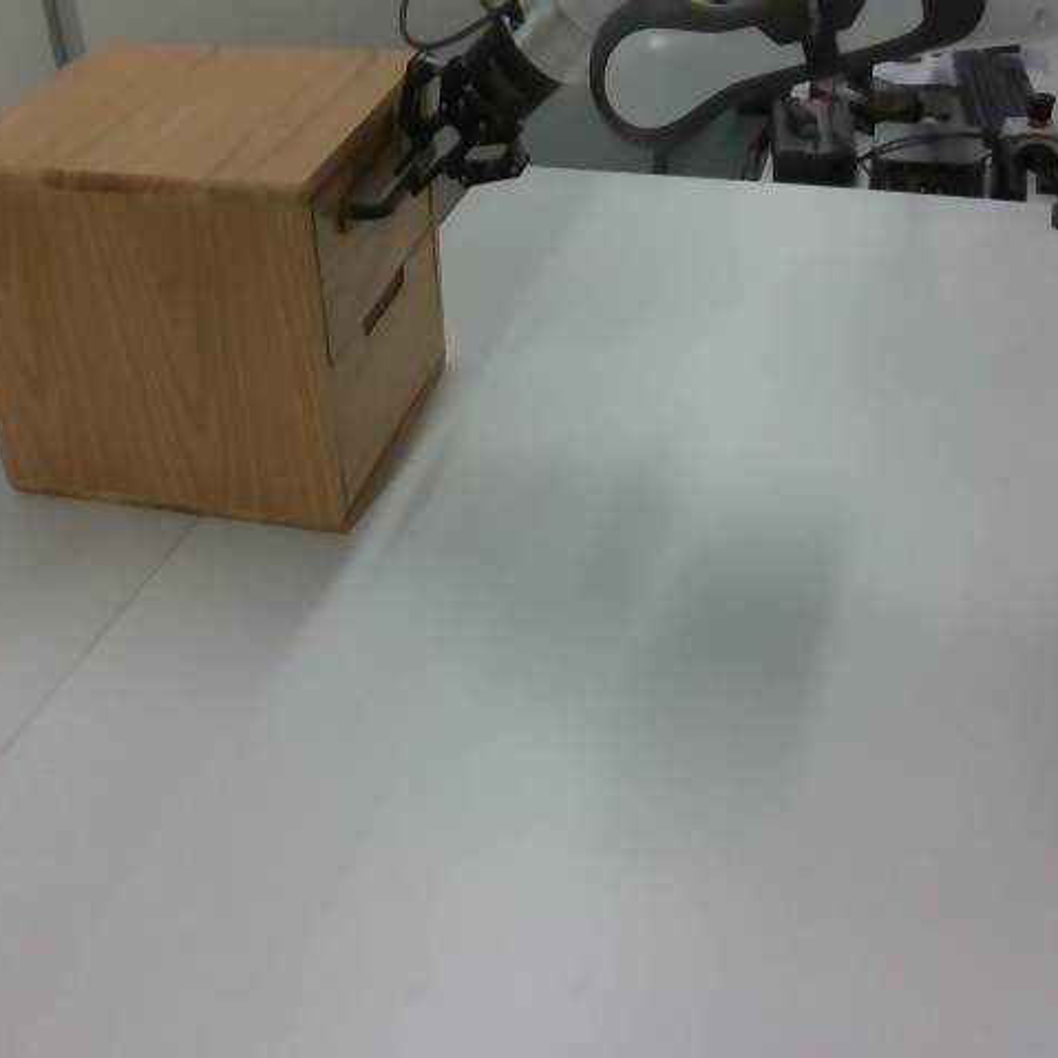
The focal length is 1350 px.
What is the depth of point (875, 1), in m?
0.86
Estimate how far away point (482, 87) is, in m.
1.09
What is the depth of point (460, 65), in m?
1.11
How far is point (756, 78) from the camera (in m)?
0.91
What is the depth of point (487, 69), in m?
1.08
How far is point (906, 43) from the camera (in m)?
0.87
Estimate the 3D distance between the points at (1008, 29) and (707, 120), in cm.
19.5
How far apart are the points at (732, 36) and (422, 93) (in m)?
0.33
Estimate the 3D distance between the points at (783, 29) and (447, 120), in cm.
33.1
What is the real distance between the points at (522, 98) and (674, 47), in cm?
19.5
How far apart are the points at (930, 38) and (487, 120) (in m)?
0.38
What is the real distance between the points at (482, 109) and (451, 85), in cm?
3.2
